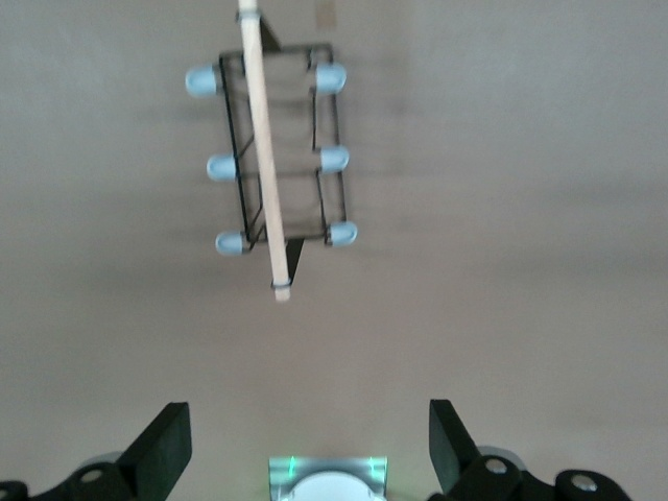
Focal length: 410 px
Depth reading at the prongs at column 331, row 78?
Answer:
13.5 inches
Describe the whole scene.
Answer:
A black wire frame with six light blue rounded ends sits against a plain beige-grey surface, with a pale rod running along it. At the bottom edge, two black gripper fingers reach in from the sides, with a pale rounded part between them.
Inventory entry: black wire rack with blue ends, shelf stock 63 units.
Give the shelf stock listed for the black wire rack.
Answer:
The listed shelf stock is 63 units.
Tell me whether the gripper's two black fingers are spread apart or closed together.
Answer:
The two black fingers are spread apart.
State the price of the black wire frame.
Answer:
Can't tell from the photo.
